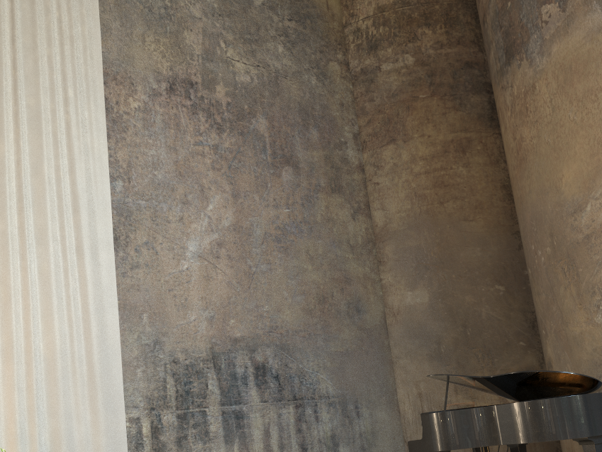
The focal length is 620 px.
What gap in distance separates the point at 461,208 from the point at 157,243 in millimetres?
4350

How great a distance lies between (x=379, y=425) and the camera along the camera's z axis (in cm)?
806

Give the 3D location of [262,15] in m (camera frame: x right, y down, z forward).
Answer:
(-0.54, -2.91, 9.31)

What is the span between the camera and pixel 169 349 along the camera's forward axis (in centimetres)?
670

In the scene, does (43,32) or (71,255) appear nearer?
(71,255)

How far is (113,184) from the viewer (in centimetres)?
702

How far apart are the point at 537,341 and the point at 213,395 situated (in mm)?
4535

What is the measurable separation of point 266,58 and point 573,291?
202 inches

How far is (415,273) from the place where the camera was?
28.8 feet

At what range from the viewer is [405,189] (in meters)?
9.17

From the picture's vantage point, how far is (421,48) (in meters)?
9.79

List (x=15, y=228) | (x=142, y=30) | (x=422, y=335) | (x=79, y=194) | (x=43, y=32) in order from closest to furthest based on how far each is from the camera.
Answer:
1. (x=15, y=228)
2. (x=79, y=194)
3. (x=43, y=32)
4. (x=142, y=30)
5. (x=422, y=335)

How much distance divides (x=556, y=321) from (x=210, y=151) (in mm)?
4575

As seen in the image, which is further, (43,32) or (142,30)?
(142,30)

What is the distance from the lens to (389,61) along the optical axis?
387 inches

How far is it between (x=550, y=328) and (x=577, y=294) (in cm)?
75

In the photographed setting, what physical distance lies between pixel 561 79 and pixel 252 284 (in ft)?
13.4

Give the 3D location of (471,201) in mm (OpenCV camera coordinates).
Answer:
(2409, -339, 8989)

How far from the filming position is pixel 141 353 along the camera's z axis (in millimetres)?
6502

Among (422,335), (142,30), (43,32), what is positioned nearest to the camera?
(43,32)

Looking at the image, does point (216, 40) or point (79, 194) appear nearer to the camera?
point (79, 194)

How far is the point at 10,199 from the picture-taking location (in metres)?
6.12

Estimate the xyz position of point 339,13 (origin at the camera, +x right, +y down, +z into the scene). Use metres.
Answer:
(0.60, -3.27, 10.35)
